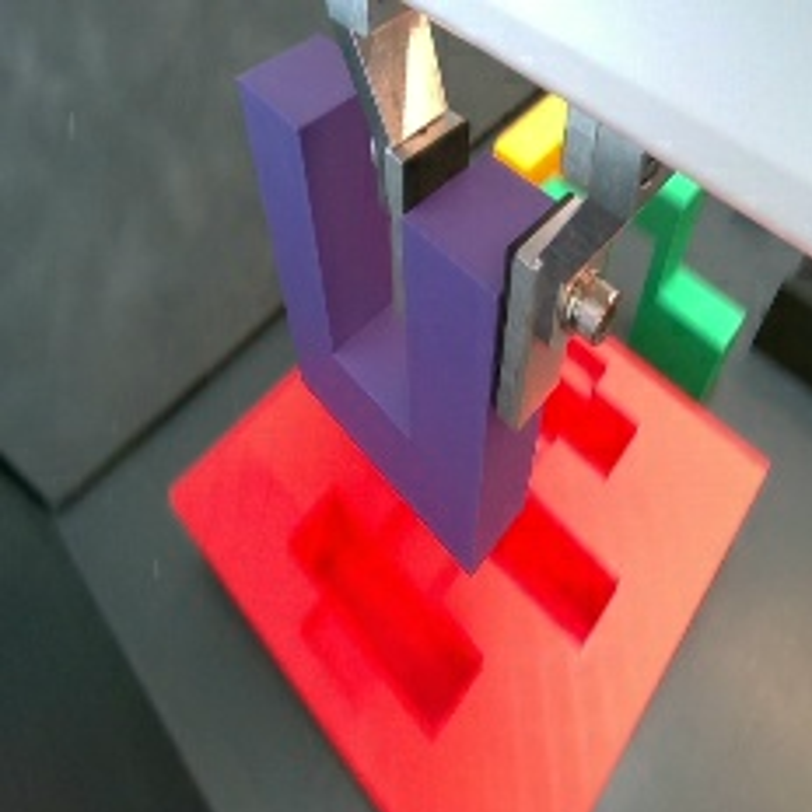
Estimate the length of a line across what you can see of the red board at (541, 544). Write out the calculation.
Real span ≈ 24.1 cm
Edge pixels: (312, 708), (715, 422)
Apparent span = √((715 - 312)² + (708 - 422)²) = 494 px
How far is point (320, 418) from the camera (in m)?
0.310
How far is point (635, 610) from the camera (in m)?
0.260
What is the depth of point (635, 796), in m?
0.273
